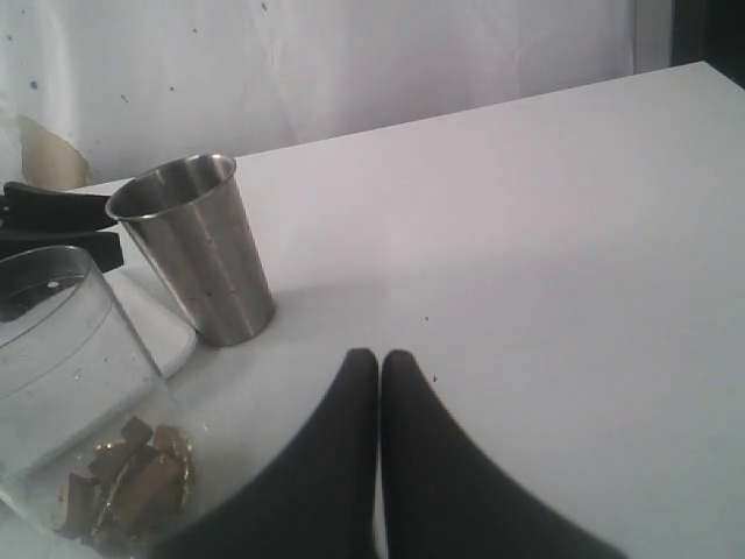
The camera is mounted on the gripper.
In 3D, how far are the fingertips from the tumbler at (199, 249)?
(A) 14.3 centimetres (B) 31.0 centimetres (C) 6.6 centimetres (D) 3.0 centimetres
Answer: B
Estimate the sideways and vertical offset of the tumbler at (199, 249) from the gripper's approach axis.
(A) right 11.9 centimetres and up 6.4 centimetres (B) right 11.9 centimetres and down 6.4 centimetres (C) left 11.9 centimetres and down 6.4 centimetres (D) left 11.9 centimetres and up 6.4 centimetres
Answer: C
